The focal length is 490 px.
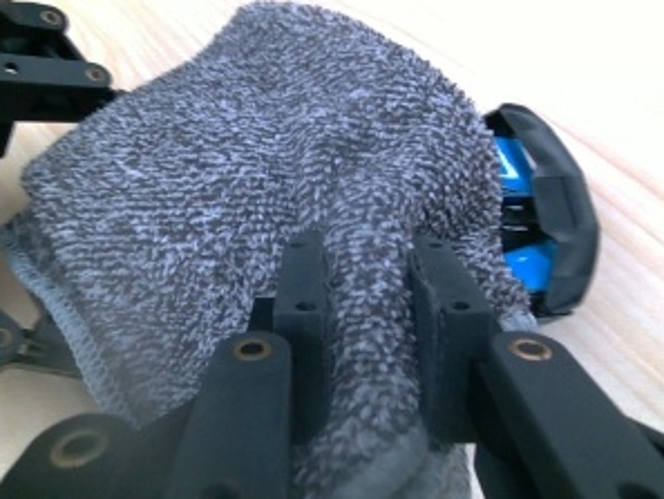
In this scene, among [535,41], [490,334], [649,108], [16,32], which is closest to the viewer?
[490,334]

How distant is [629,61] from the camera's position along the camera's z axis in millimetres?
197

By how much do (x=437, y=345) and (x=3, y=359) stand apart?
9.7 centimetres

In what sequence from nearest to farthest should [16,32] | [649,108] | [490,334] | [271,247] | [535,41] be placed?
[490,334] < [271,247] < [16,32] < [649,108] < [535,41]

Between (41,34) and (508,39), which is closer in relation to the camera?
(41,34)

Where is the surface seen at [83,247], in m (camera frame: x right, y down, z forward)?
(-0.053, 0.000, 0.103)

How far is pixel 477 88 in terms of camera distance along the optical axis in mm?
196

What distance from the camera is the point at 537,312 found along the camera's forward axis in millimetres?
111

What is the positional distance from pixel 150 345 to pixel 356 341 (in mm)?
42

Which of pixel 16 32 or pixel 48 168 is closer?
pixel 48 168

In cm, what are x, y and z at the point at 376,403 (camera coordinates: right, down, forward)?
(0.7, 2.3, 7.4)

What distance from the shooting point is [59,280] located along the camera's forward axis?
104 mm

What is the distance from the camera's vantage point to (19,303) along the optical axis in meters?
0.164

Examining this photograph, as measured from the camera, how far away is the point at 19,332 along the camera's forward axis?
11.2 cm

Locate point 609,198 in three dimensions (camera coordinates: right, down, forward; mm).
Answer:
(95, -18, 168)

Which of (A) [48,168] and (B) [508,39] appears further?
(B) [508,39]

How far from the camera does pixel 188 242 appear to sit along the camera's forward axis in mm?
102

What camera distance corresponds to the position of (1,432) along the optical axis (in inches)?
5.65

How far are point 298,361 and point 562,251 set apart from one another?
84 millimetres

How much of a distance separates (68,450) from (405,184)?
2.89 inches

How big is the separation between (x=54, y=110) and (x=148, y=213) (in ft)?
0.241

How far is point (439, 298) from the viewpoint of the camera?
75 millimetres
